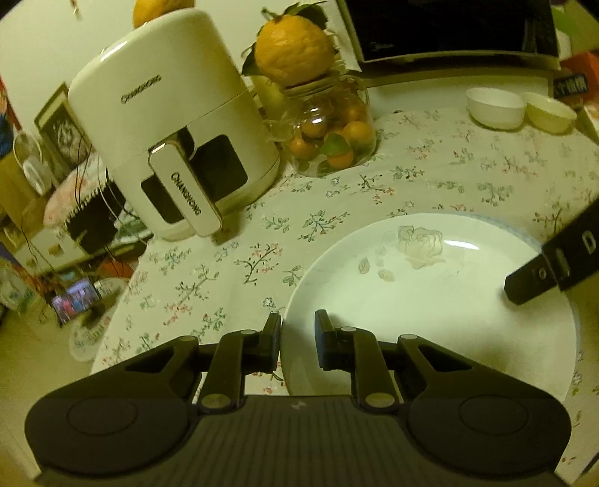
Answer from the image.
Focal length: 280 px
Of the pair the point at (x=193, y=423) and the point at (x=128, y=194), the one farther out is the point at (x=128, y=194).
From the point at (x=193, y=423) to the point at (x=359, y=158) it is 14.5 inches.
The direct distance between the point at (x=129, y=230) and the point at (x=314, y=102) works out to 26.9 inches.
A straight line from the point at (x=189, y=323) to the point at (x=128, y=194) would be 8.2 inches long.
